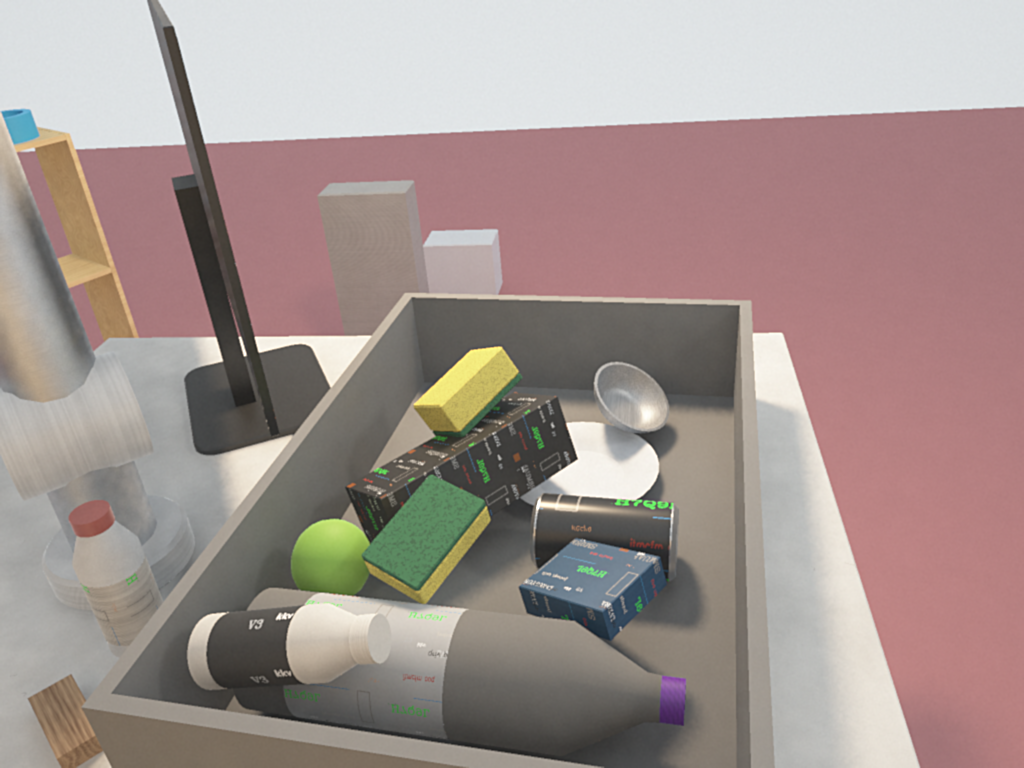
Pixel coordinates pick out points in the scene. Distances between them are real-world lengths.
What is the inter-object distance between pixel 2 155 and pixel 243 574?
1.206ft

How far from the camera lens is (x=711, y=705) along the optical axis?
60.6 centimetres

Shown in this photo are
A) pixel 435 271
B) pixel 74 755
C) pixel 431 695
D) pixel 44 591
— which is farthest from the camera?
pixel 435 271

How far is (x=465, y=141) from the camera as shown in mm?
4769

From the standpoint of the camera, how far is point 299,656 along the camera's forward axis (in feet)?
1.687

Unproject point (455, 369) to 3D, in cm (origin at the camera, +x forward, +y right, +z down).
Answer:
(81.2, -5.5, -1.4)

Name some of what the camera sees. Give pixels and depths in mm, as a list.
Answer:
- sponge (468, 392): 768 mm

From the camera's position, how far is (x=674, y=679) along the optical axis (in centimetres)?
55.8

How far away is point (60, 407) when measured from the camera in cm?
67.4

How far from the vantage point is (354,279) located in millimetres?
2155

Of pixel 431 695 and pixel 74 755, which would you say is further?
pixel 74 755

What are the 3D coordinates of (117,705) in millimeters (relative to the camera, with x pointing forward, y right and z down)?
(501, -236, 193)

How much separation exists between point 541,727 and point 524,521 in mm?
278

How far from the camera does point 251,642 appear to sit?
52.8 centimetres

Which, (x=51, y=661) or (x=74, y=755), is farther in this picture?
(x=51, y=661)

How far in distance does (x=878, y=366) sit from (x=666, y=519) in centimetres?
182.9

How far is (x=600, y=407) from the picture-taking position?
0.869 m

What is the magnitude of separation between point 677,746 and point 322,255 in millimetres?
3010
